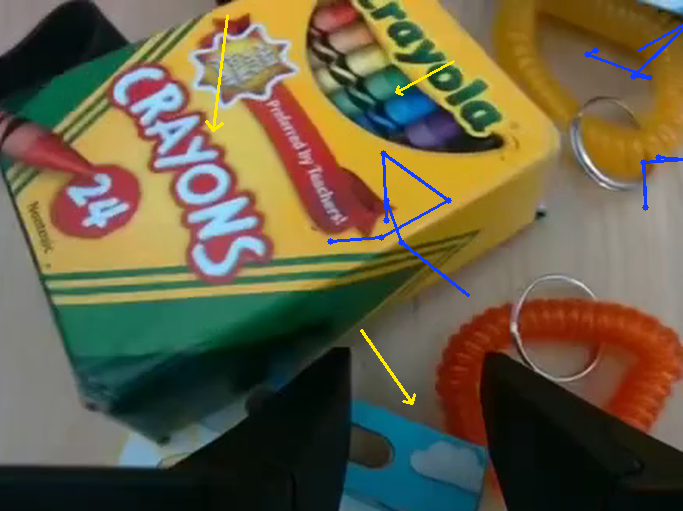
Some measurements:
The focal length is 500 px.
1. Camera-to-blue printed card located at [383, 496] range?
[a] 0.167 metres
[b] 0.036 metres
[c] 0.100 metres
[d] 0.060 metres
[c] 0.100 metres
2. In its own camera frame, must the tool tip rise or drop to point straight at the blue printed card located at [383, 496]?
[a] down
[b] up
[a] down
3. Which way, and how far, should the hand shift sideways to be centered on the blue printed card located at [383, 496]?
0.006 metres to the left
